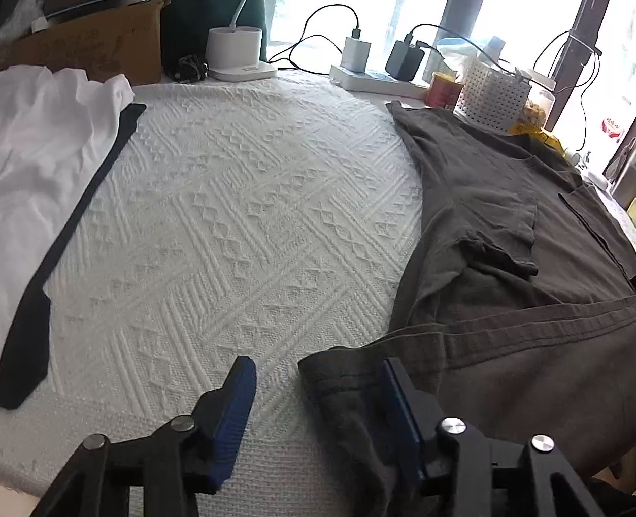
[request] Check: the point at (283, 233) nearer than 10 inches to camera?
[reply] Yes.
[request] Depth reading at the point at (540, 292)? Roughly is fine. Write numbers in words.
[reply] Eight inches.
[request] Give the depth of the point at (309, 66) relative to the camera. Roughly is fine. Write numbers in words.
[reply] Nineteen inches.
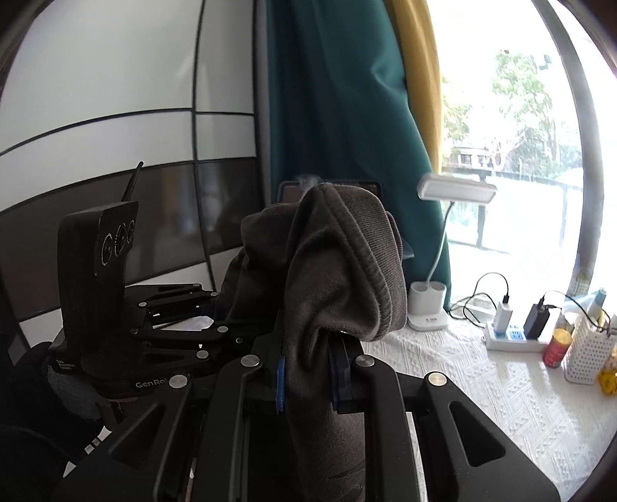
[request] Check: the point at (196, 217) nearer than 48 inches to camera?
[reply] Yes.
[request] Depth reading at the point at (255, 377)? Roughly is fine. Write numbers in words.
[reply] Three inches.
[request] Give the depth of the point at (285, 350) relative to the camera. Roughly is fine. Write numbers in words.
[reply] Three inches.
